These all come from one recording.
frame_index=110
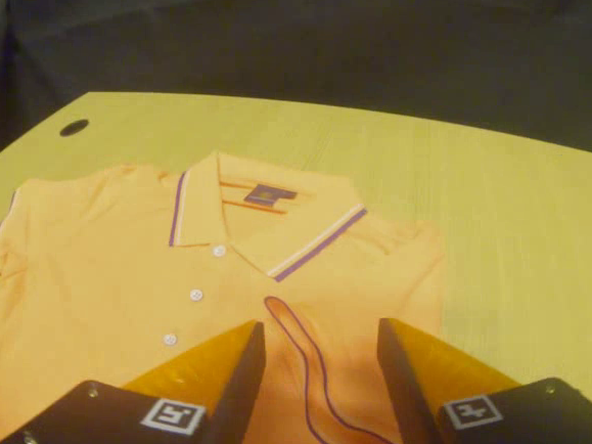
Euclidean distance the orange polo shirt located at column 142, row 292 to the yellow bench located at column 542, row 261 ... 31.0 cm
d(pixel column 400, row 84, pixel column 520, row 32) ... 19.2 cm
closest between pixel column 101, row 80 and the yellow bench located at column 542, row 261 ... the yellow bench located at column 542, row 261
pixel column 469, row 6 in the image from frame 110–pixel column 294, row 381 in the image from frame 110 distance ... 46.1 cm
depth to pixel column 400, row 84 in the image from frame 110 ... 38.4 cm
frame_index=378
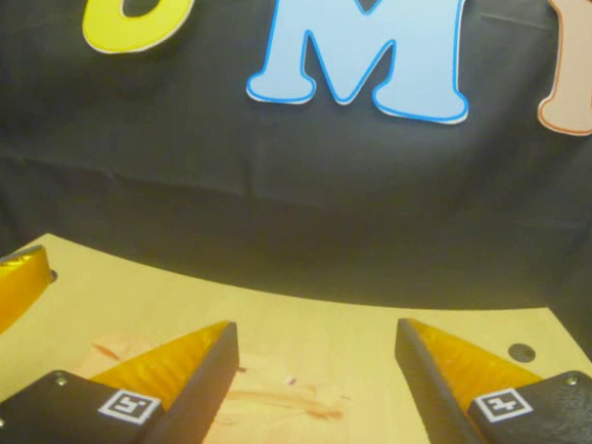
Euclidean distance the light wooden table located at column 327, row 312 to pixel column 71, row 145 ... 61.8 cm
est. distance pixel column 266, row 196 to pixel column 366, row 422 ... 40.0 cm
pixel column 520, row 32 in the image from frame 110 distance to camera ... 26.7 cm
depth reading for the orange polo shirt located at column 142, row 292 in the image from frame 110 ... 21.6 cm
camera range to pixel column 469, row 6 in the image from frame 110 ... 27.1 cm
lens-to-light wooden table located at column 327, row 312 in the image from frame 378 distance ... 51.3 cm
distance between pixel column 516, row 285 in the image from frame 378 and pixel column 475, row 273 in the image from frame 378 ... 10.6 cm
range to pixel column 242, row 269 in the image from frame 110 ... 22.7 cm
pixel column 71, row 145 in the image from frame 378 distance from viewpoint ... 54.3 cm
